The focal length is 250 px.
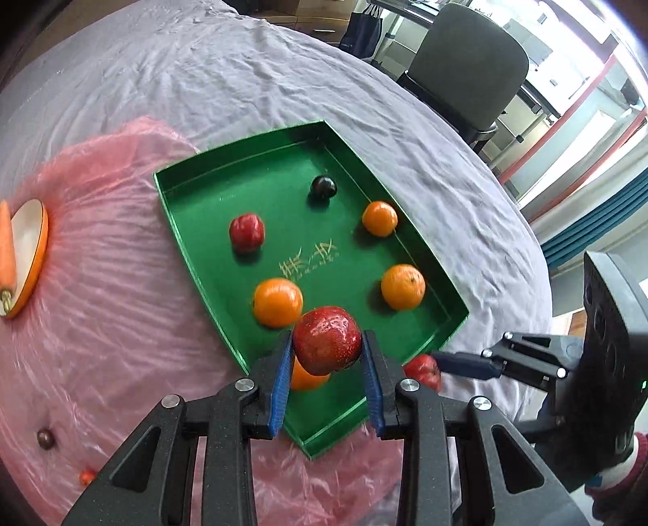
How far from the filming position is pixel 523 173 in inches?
62.80

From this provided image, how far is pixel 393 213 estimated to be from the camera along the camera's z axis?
254 mm

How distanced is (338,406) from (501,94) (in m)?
1.032

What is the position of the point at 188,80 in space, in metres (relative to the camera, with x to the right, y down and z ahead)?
(-0.243, -0.333, 0.310)

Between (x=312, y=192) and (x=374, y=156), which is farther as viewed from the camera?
(x=374, y=156)

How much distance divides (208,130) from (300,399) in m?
0.333

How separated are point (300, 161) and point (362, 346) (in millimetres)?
251

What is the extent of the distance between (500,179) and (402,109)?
4.302 ft

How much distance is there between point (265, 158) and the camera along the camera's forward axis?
10.93 inches

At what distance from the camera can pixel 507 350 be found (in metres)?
0.136

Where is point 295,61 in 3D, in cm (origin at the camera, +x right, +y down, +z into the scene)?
(-6.0, -42.3, 39.2)

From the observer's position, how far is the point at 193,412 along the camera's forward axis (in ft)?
0.204

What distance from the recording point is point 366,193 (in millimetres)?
292

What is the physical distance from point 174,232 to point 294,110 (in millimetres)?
259

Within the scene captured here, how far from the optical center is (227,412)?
6.0 cm

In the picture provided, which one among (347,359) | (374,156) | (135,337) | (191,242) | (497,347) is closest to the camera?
(347,359)

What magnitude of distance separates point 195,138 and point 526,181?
8.171ft

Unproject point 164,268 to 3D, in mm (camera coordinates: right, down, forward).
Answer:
(-148, 4, 197)

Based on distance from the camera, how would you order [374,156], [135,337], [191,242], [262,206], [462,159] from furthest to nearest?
[462,159] > [374,156] > [262,206] > [191,242] > [135,337]

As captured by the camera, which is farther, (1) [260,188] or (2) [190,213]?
(1) [260,188]

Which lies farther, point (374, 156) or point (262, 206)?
point (374, 156)

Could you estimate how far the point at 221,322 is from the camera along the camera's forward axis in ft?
0.648

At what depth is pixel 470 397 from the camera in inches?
8.63
